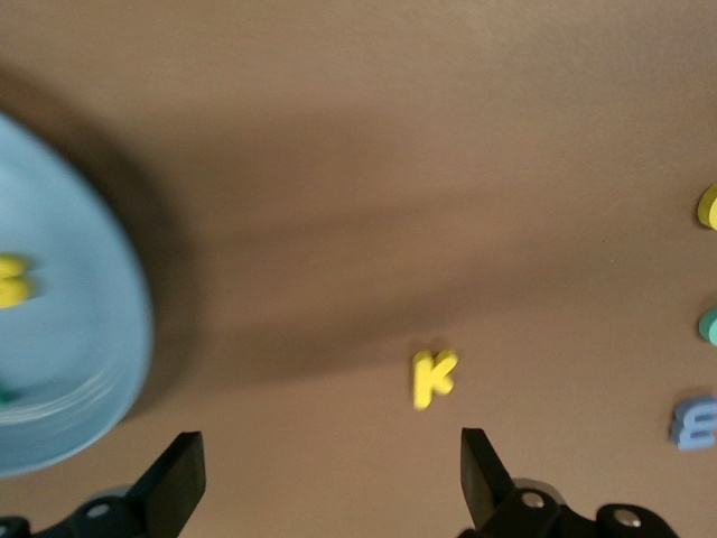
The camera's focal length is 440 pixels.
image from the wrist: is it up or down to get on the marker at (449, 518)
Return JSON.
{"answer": null}
